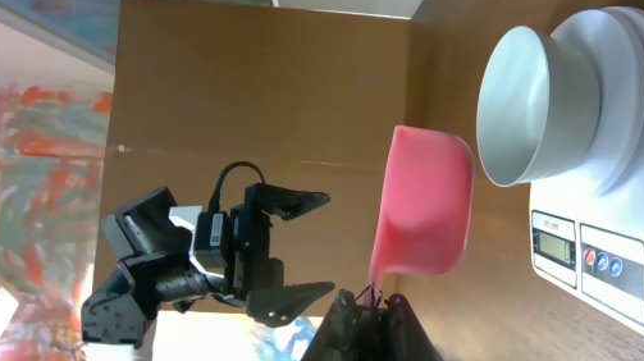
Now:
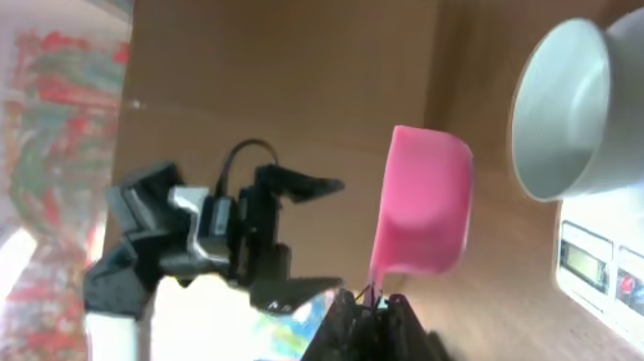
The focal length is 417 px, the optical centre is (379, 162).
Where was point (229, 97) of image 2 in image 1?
[214, 135]
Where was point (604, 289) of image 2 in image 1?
[573, 266]
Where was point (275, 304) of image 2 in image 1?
[272, 313]
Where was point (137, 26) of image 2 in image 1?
[120, 75]
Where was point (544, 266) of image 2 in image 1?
[523, 259]
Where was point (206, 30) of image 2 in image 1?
[188, 72]
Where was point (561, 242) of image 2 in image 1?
[532, 230]
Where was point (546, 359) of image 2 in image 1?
[533, 346]
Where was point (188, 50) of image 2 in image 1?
[172, 92]
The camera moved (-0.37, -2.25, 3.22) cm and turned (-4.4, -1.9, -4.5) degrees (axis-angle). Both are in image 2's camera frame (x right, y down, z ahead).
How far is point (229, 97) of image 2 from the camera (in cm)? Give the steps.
Match in image 1: (214, 135)
Lens distortion: small
Corrected for the turn = (214, 135) rotated by (4.4, 1.9, 4.5) degrees = (232, 91)
Parallax in y = 91 - 97 = -6 px, too small to triangulate
Depth ≈ 105.2 cm
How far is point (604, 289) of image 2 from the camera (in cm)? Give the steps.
Match in image 1: (573, 266)
Lens distortion: small
Corrected for the turn = (573, 266) rotated by (4.4, 1.9, 4.5) degrees = (579, 249)
Parallax in y = 249 - 289 = -40 px
Pixels from centre = 249 - 162 = 87 px
Depth = (focal length × move down - pixels from centre × move ahead) / parallax = (417 × (-2.25) - 87 × 3.22) / (-40) = (-938.25 - 280.14) / (-40) = -1218.39 / (-40) = 30.5 cm
